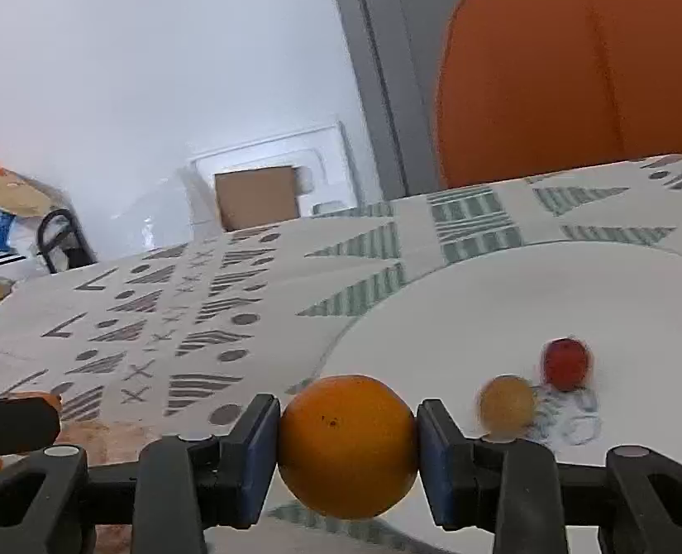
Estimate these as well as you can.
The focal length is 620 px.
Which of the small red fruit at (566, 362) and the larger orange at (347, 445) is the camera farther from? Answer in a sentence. Of the small red fruit at (566, 362) and the larger orange at (347, 445), the one with the larger depth is the small red fruit.
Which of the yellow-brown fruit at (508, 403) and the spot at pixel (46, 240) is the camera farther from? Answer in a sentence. Of the yellow-brown fruit at (508, 403) and the spot at pixel (46, 240), the one with the larger depth is the spot at pixel (46, 240).
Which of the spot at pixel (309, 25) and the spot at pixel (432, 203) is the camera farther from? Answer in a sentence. Of the spot at pixel (309, 25) and the spot at pixel (432, 203), the one with the larger depth is the spot at pixel (309, 25).
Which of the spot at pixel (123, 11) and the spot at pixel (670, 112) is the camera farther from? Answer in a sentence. Of the spot at pixel (123, 11) and the spot at pixel (670, 112), the one with the larger depth is the spot at pixel (123, 11).
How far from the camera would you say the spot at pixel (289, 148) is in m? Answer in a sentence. In camera coordinates, the spot at pixel (289, 148) has a depth of 1.749 metres.
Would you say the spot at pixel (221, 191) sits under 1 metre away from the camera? nope
